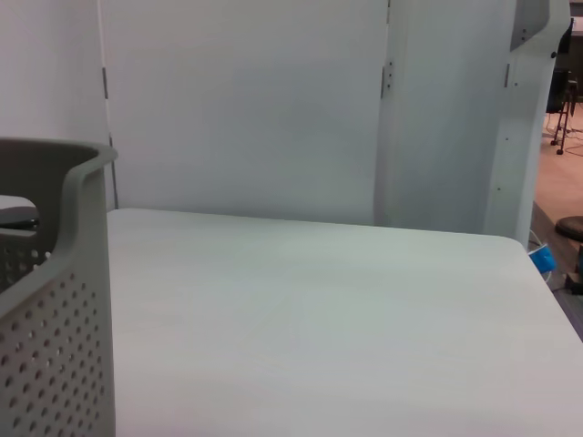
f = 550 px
Q: depth from camera for the spot at pixel <345, 207>
Answer in inches.
A: It's 32.0 inches away.
Q: distance camera the spot at pixel <435, 199>
Answer in inches.
A: Looks like 34.7 inches.
Q: Tell me the distance from the camera to the spot at pixel <567, 355>. Answer in inches.
A: Maybe 18.6 inches.
Q: I'm trying to figure out if the spot at pixel <116, 356> or the spot at pixel <425, 65> is closer to the camera. Which?
A: It looks like the spot at pixel <116, 356> is nearer.
Q: Is it the case that the spot at pixel <399, 202> is closer to the camera than the spot at pixel <60, 98>?
A: no
Q: How far off is the spot at pixel <345, 207> from the spot at pixel <425, 65> in inches?
A: They're about 9.1 inches apart.
